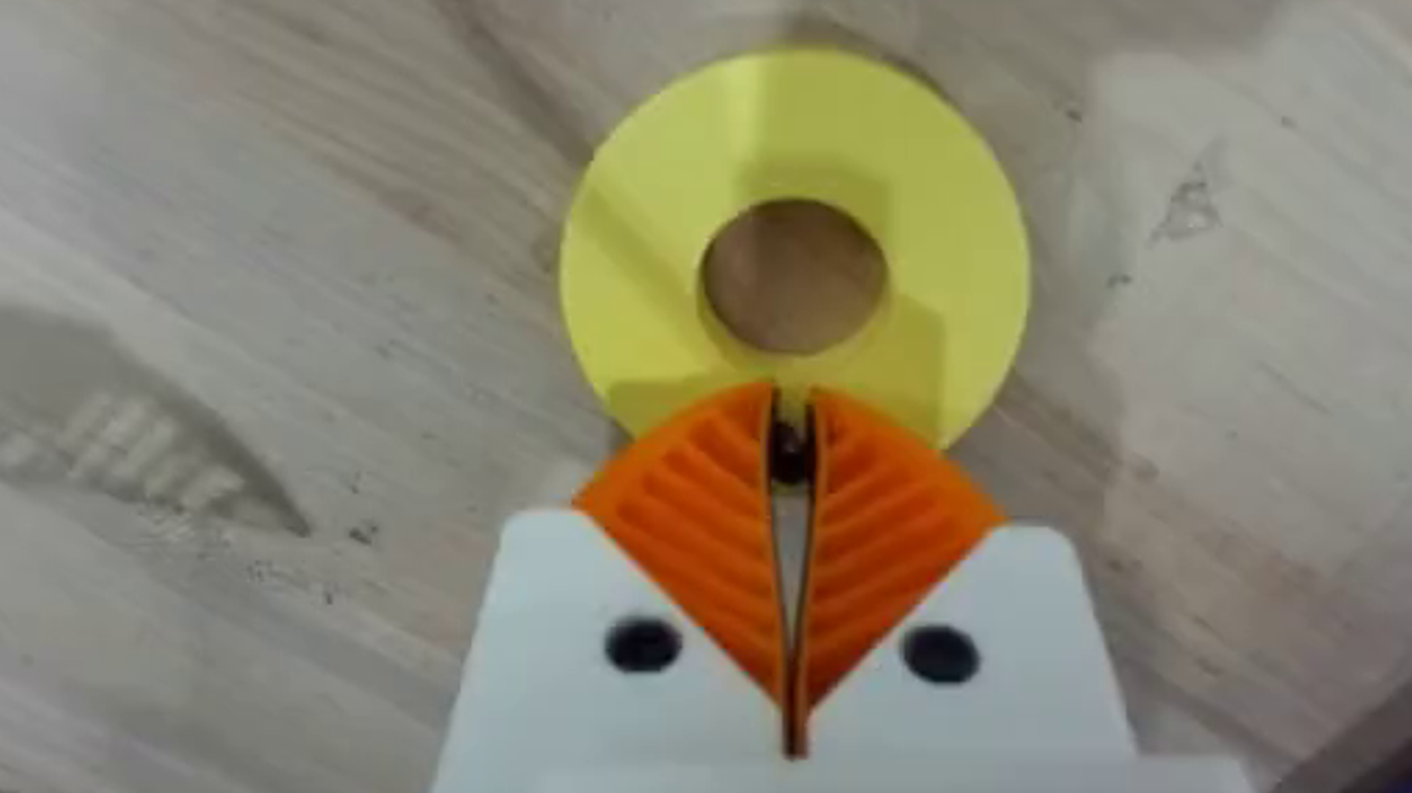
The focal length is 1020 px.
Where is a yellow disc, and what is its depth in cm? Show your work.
Pixel: (800, 120)
Edge pixels: (567, 235), (1028, 252)
Size in the image = √((1028 - 567)² + (252 - 235)²) = 461 px
True size ≈ 8.5 cm
Distance from the camera = focal length · true size / size in the image = 1020 · 8.5 / 461 = 18.8 cm
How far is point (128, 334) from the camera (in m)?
0.217
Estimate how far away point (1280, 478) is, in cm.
22.1
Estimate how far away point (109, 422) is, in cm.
22.4
